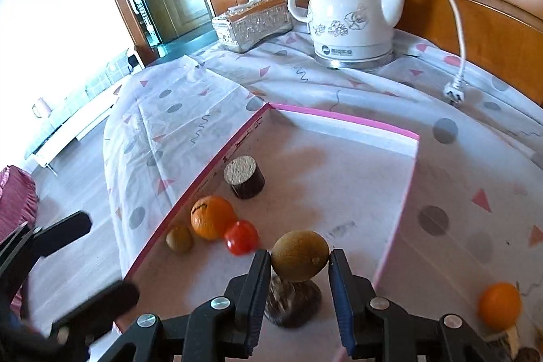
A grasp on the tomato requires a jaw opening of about 0.027 metres.
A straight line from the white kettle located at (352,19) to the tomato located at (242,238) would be 0.342 metres long.
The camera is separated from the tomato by 0.193 metres.
